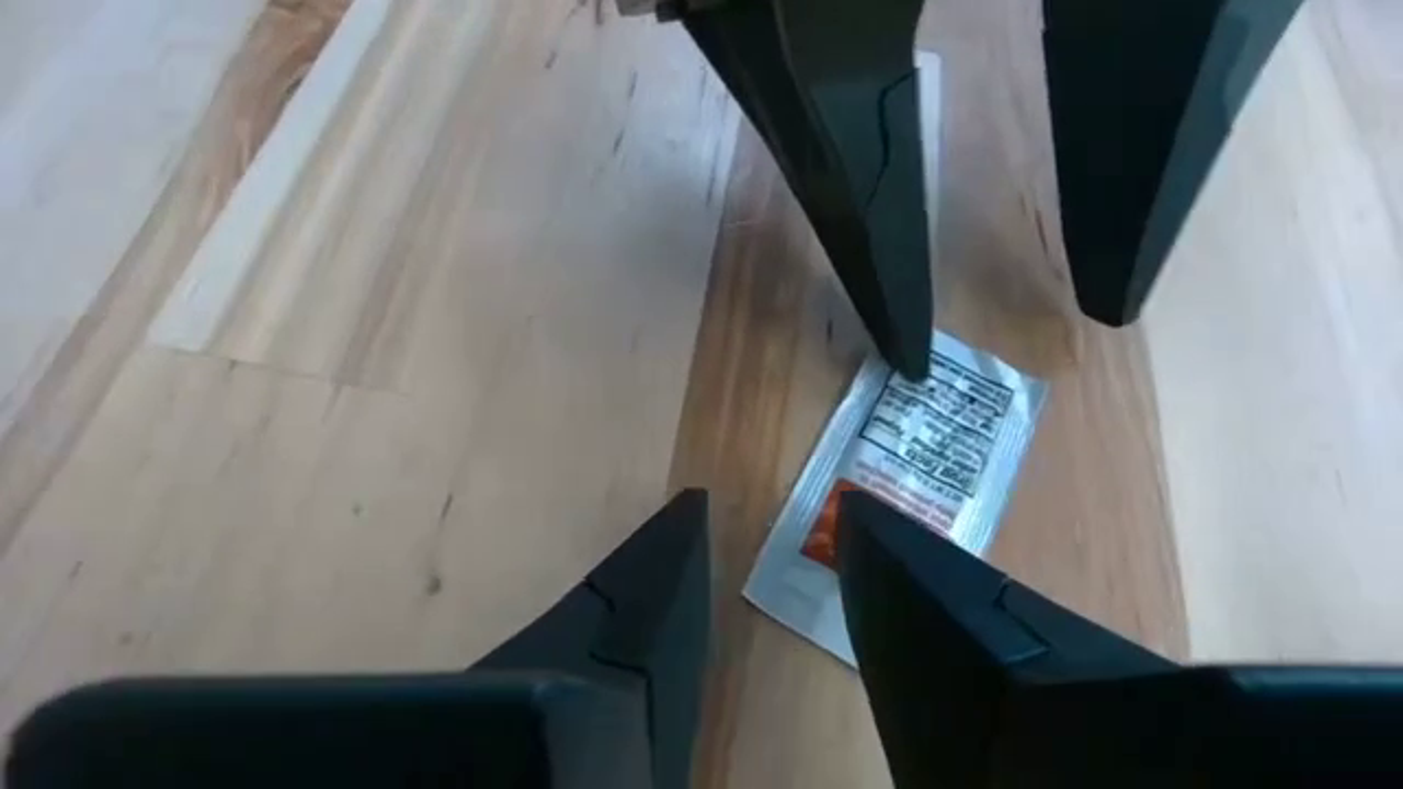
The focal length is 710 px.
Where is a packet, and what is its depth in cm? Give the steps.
Pixel: (921, 474)
Opposite edges: (812, 453), (986, 545)
Size in the image = sqrt((986 - 812)^2 + (545 - 453)^2) = 197 px
Actual size: about 3.0 cm
Distance = focal length * actual size / size in the image = 710 * 3.0 / 197 = 10.8 cm
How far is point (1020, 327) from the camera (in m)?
0.12
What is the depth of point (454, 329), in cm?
10.7
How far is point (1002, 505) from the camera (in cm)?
11.1
